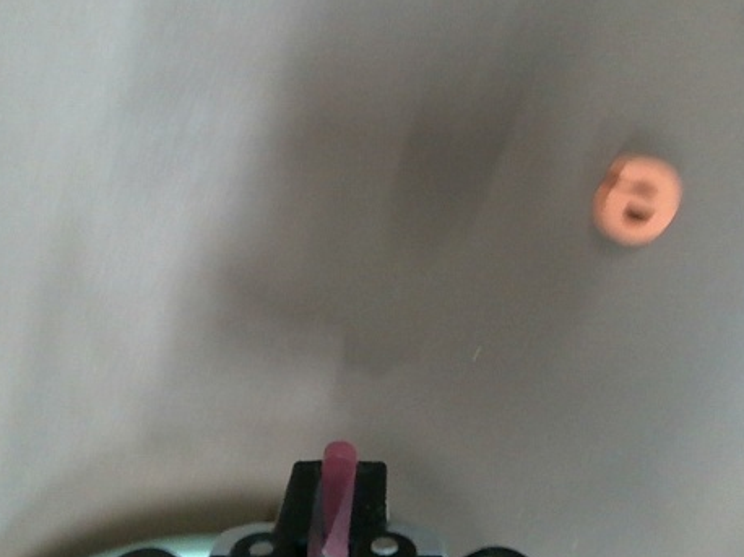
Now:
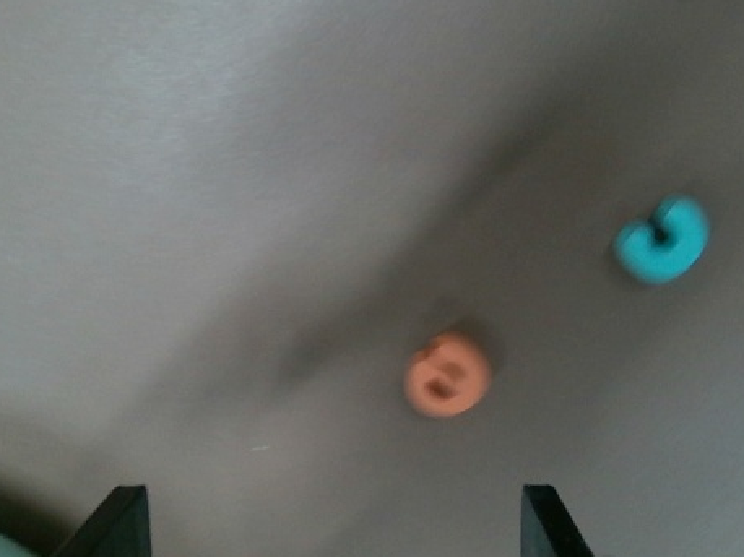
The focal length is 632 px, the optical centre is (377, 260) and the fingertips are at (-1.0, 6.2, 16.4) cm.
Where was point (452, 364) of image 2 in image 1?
[639, 183]
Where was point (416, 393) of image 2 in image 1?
[616, 227]
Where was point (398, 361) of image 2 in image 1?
[583, 204]
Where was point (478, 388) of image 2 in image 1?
[673, 195]
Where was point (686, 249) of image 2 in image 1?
out of view
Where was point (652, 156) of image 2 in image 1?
out of view
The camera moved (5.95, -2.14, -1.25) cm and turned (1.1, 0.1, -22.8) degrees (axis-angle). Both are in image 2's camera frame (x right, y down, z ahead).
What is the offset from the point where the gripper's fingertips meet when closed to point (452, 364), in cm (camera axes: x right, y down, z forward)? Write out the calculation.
Same point in image 1: (639, 183)
Lens distortion: small
Without the rotation = (639, 183) rotated by (-1.1, -0.1, 22.8) degrees = (645, 302)
Parallax in x = 645 - 452 = 193 px
Pixels from centre = 645 - 377 = 268 px
Depth = (focal length × move right - pixels from centre × move ahead) / parallax = (632 × 5.95 - 268 × (-1.25)) / 193 = (3760.4 - (-335)) / 193 = 4095.4 / 193 = 21.2 cm
Right of the camera = (x - centre x) × depth / focal length = (452 - 377) × 21.2 / 632 = 2.5 cm
Down from the camera = (y - centre y) × depth / focal length = (364 - 260) × 21.2 / 632 = 3.5 cm
From the fingertips = (right, down, depth) - fingertips = (2.5, 3.5, 21.2) - (-1.0, 6.2, 16.4) = (3.5, -2.7, 4.8) cm
Between the fingers? no
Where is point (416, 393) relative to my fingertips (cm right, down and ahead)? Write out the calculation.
Same point in image 1: (616, 227)
Lens distortion: small
Without the rotation = (616, 227) rotated by (-1.1, -0.1, 22.8) degrees = (607, 334)
Parallax in x = 607 - 416 = 191 px
Pixels from centre = 607 - 377 = 230 px
Depth = (focal length × move right - pixels from centre × move ahead) / parallax = (632 × 5.95 - 230 × (-1.25)) / 191 = (3760.4 - (-287.5)) / 191 = 4047.9 / 191 = 21.2 cm
Right of the camera = (x - centre x) × depth / focal length = (416 - 377) × 21.2 / 632 = 1.3 cm
Down from the camera = (y - centre y) × depth / focal length = (393 - 260) × 21.2 / 632 = 4.5 cm
From the fingertips = (right, down, depth) - fingertips = (1.3, 4.5, 21.2) - (-1.0, 6.2, 16.4) = (2.3, -1.7, 4.8) cm
Between the fingers? no
